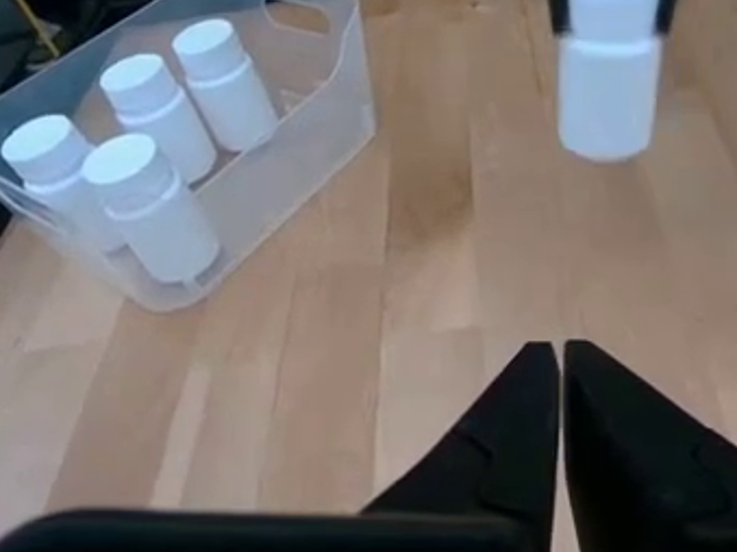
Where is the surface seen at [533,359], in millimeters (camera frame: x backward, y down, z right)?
(-95, 12, 23)

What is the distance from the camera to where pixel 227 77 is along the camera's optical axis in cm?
40.7

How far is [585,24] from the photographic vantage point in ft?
0.842

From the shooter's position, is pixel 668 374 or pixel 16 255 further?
pixel 16 255

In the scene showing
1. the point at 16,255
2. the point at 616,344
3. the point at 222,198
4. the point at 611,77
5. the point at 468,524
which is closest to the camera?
the point at 468,524

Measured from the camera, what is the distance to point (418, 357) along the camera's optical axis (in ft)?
1.034

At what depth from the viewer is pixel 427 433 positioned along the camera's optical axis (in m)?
0.289

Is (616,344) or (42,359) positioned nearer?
(616,344)

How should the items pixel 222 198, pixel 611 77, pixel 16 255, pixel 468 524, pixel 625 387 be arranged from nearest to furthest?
1. pixel 468 524
2. pixel 625 387
3. pixel 611 77
4. pixel 222 198
5. pixel 16 255

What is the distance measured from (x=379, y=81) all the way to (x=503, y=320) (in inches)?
8.77

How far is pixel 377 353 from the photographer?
12.73 inches

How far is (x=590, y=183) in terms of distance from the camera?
14.16 inches

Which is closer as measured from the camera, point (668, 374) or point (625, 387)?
point (625, 387)

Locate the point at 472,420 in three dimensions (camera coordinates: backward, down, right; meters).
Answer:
(-0.076, 0.016, 0.011)

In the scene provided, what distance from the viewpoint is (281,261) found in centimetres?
37.9

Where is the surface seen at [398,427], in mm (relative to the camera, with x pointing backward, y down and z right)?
(-294, 62, 13)

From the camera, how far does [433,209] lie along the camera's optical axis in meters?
0.376

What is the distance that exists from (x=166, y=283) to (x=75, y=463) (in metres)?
0.092

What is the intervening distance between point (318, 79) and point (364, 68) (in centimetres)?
6.3

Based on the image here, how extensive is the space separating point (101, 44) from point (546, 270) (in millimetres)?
291

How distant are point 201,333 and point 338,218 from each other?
0.093m

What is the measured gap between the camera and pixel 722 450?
2.59 inches

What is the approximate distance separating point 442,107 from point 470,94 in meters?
0.021
